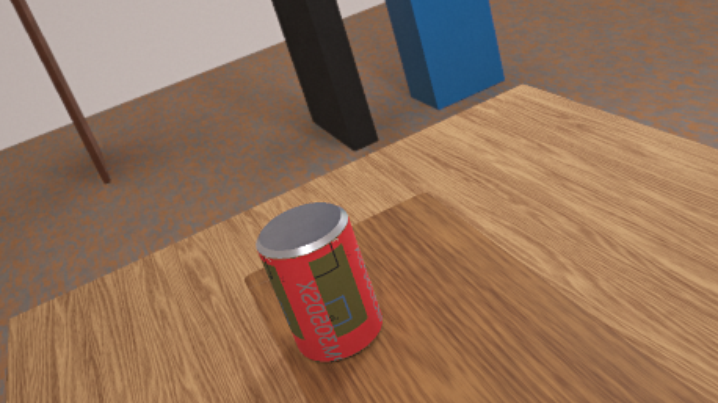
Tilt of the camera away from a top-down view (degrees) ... 63 deg
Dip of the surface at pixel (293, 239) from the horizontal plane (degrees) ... 0 deg
